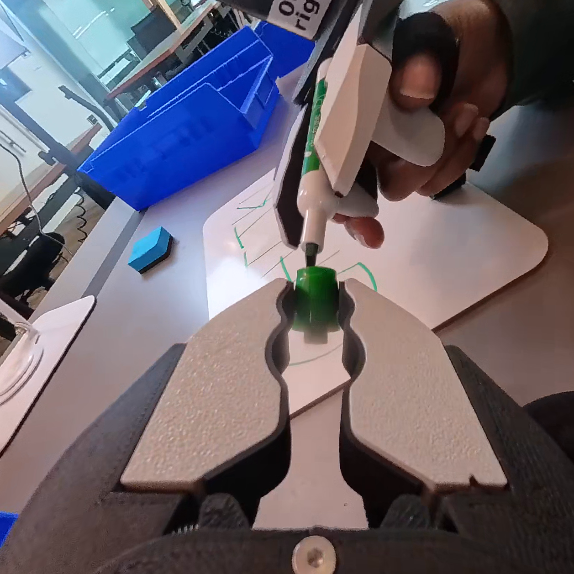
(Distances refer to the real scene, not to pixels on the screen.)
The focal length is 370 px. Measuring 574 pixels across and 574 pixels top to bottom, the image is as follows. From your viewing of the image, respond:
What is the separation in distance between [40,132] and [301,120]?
0.877 metres

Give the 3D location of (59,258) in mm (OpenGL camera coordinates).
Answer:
(-1456, 170, -2552)

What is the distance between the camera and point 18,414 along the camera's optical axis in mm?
420

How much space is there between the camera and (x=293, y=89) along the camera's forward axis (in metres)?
0.626

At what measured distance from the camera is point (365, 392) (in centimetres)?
7.9

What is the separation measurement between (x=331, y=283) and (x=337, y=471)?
4.13 inches

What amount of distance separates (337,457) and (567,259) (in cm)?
15.8

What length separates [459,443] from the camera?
6.6 centimetres

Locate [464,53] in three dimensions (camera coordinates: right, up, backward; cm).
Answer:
(9.4, 12.1, -19.2)

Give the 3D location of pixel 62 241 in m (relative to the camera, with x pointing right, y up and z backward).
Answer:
(-1.402, 0.276, -2.494)

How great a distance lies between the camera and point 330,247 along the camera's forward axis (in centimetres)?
29.8

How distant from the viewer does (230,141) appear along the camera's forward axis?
0.537 meters

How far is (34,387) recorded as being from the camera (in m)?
0.442

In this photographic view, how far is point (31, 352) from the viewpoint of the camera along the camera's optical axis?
500 millimetres

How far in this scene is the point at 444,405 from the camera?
7.4 centimetres
